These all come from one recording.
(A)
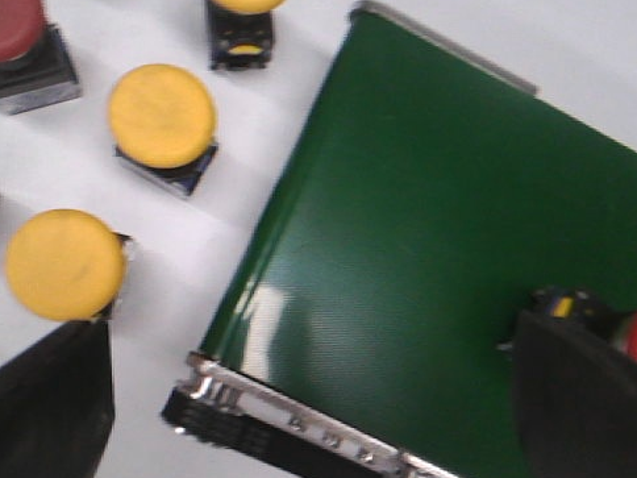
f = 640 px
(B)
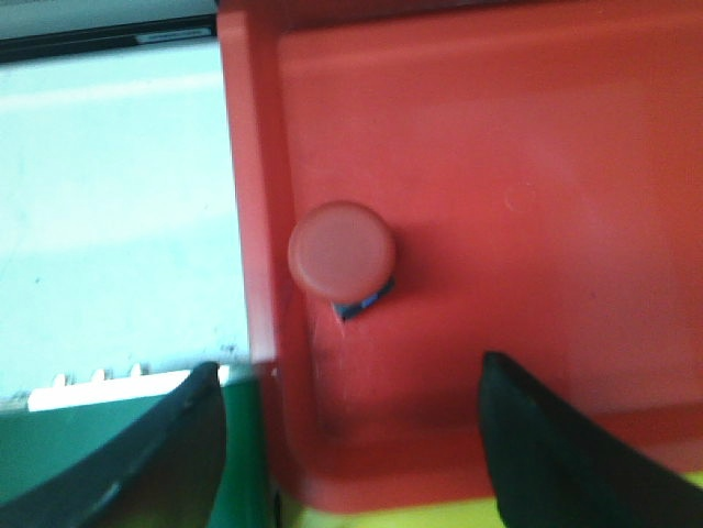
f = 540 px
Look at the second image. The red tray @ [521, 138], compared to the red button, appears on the right side in the image.
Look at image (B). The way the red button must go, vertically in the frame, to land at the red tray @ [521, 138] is up.
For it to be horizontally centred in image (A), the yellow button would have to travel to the right.
